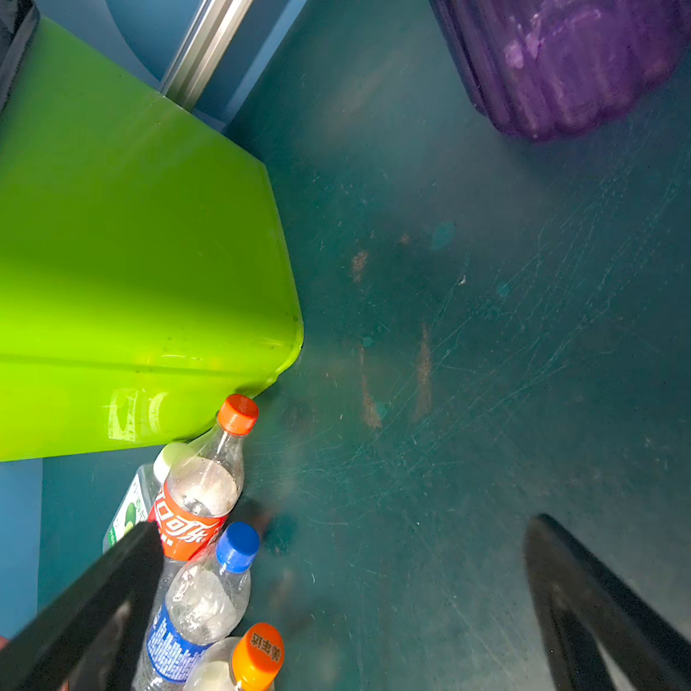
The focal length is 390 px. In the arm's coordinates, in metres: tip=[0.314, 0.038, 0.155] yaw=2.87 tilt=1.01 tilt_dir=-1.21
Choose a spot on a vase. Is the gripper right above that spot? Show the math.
Vase: pixel (570, 65)
Where the gripper would land: (521, 485)
Error right in the picture ≈ 0.059 m
Error up in the picture ≈ 0.160 m
Picture right, in the arm's axes = (cos(yaw), sin(yaw)) = (cos(2.87), sin(2.87)) = (-0.963, 0.268)
Picture up, in the arm's axes = (-sin(yaw), cos(yaw)) = (-0.268, -0.963)
Move = error right · picture right + error up · picture up = 0.059 · (-0.963, 0.268) + 0.160 · (-0.268, -0.963) = (-0.100, -0.138) m
New position = tip + move = (0.314, 0.038) + (-0.100, -0.138) = (0.214, -0.100) m
Distance to move = √((-0.100)² + (-0.138)²) = 0.170 m
Lined up (within 0.02 m)? 0.170 ≥ 0.02, so no
